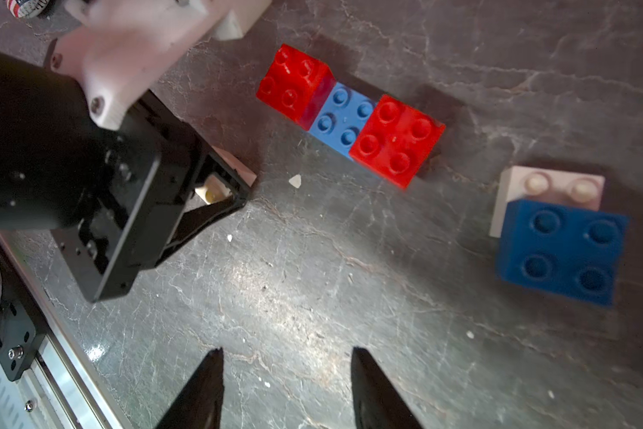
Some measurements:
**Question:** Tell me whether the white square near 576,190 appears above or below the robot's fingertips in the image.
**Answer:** Above

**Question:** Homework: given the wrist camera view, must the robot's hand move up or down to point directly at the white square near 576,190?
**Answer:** Up

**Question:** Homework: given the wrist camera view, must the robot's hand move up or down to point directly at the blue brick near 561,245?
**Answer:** Up

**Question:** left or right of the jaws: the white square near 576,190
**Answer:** Right

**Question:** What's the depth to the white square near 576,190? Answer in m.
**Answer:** Approx. 0.123 m

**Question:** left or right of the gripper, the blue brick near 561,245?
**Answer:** Right

